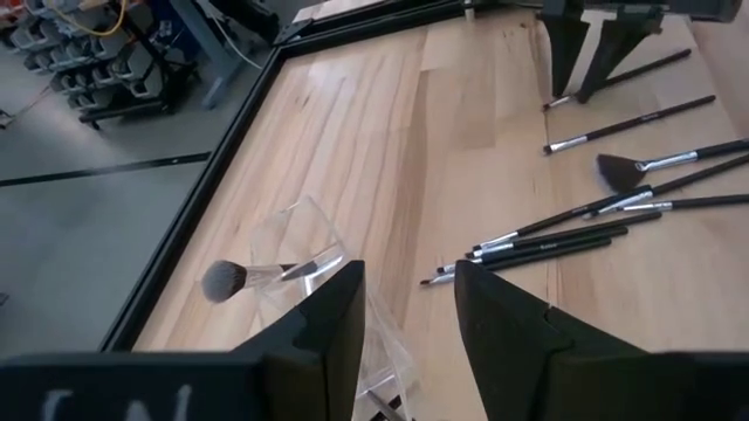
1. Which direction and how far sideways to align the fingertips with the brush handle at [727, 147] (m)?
0.253 to the right
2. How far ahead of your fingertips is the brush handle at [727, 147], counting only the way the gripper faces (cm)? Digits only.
18.7
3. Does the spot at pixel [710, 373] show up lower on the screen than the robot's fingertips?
yes
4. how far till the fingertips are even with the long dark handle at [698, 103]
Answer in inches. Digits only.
9.2
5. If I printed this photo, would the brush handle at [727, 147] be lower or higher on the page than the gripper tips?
higher
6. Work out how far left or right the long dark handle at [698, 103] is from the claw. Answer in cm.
26.0 to the right
